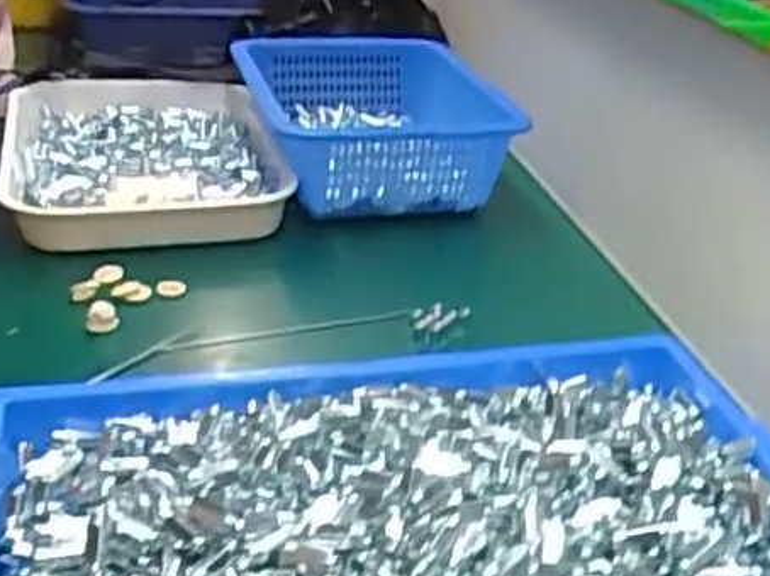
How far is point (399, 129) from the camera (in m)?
0.941
